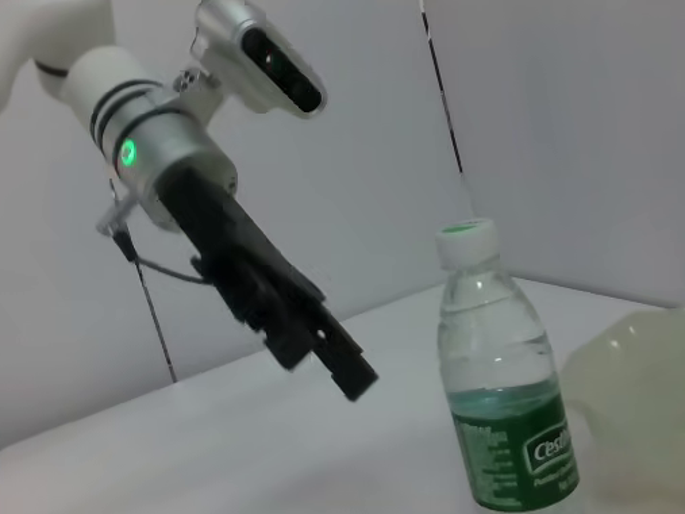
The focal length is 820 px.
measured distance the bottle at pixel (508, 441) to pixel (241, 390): 448 mm
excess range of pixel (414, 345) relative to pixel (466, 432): 384 mm
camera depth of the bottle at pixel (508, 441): 424 mm
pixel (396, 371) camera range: 767 mm
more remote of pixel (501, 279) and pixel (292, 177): pixel (292, 177)
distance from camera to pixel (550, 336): 752 mm
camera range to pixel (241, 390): 829 mm
